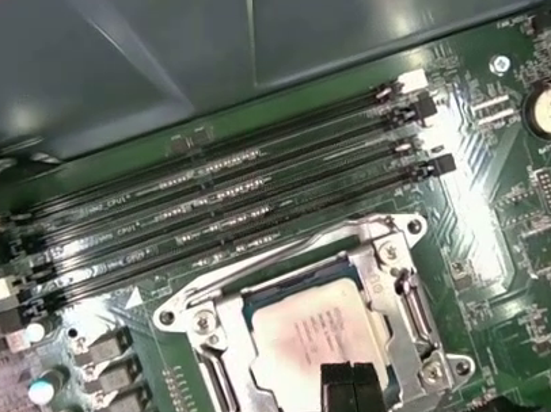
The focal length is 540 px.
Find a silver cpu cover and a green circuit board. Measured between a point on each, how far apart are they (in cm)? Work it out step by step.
Silver cpu cover: at (353, 305), depth ≈ 18.8 cm
Green circuit board: at (531, 210), depth ≈ 20.4 cm
Difference across the image ≈ 7.6 cm
Depth difference = 20.4 − 18.8 = 1.6 cm
Total distance = √(difference across the image² + depth difference²) = √(7.6² + 1.6²) = 7.8 cm
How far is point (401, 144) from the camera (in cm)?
19.3
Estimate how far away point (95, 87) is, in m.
0.125
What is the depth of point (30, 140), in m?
0.158
